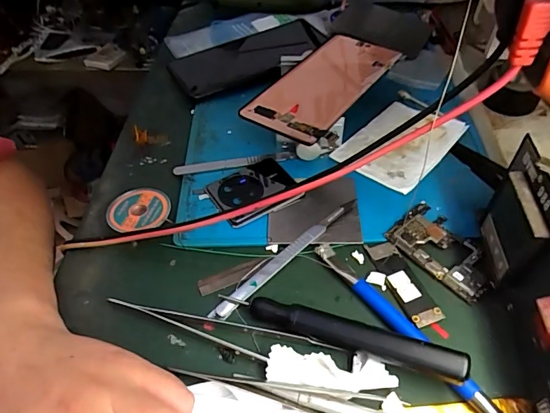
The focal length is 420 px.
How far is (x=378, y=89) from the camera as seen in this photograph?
379 millimetres

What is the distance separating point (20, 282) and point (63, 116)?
1.204 metres

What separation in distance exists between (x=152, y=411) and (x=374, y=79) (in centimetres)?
31.4

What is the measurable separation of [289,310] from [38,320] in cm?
14.0

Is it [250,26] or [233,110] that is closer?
[233,110]

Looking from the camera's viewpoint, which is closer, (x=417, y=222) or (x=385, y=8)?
(x=417, y=222)

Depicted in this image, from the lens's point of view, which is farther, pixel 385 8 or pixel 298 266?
pixel 385 8

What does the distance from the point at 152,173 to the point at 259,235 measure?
11.9 cm

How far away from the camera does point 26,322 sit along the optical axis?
219 millimetres

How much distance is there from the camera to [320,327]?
23.8 centimetres

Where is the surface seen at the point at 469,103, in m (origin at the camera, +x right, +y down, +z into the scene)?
(0.085, -0.044, 0.188)

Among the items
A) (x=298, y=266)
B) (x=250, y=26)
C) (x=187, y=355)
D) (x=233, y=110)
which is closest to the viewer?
(x=187, y=355)

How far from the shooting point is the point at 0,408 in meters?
0.174

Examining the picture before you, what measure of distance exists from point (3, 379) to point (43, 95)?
52.24 inches

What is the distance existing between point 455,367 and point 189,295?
16.3 centimetres

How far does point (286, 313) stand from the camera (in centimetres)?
24.6

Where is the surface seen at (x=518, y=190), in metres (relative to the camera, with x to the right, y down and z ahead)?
(0.131, -0.008, 0.230)

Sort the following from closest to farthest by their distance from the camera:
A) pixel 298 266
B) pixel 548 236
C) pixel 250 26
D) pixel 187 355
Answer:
pixel 548 236, pixel 187 355, pixel 298 266, pixel 250 26

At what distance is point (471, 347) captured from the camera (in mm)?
246

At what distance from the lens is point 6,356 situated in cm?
19.9

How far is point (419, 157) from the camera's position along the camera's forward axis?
0.350m

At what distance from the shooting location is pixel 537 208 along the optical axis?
220 mm

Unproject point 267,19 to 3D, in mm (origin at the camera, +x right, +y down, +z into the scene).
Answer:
(-9, -216, 507)
